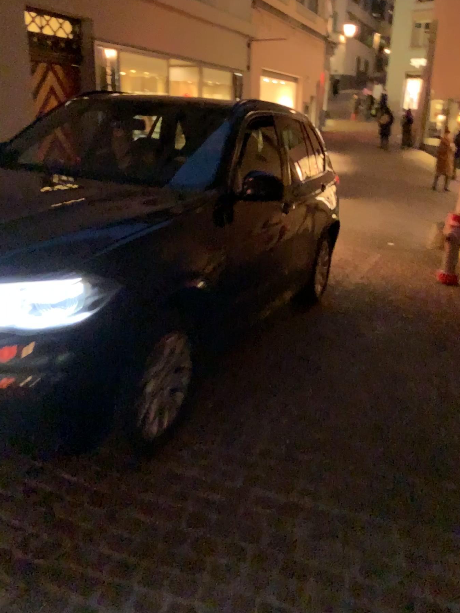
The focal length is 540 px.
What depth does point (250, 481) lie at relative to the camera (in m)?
2.31

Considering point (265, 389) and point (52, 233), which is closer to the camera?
point (52, 233)

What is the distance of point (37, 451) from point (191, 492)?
2.40 ft

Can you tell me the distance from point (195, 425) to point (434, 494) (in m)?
1.18

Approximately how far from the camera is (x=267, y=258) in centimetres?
349

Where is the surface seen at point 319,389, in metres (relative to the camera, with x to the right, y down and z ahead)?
(0.53, 0.49, 3.22)

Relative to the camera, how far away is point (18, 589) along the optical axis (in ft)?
5.71

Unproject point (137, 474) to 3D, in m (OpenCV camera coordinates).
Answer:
(-0.41, 0.74, 2.37)

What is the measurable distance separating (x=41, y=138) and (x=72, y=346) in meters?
2.32

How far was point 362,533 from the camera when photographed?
197cm

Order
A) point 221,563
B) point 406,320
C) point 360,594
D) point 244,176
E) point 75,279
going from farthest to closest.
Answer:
point 406,320 > point 244,176 > point 75,279 > point 221,563 > point 360,594

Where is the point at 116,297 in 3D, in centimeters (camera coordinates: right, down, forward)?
(-44, -4, 210)

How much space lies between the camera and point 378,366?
358 cm

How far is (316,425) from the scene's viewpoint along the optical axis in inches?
110

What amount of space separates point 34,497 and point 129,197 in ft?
4.61

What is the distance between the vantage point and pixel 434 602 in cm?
166

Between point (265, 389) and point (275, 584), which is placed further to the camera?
point (265, 389)

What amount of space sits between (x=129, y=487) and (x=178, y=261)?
0.99 meters

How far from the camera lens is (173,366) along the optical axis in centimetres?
256

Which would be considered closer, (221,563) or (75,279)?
(221,563)

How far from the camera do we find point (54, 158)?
133 inches

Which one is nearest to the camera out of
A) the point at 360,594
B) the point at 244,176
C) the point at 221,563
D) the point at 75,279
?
the point at 360,594

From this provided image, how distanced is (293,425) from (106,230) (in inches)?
54.0
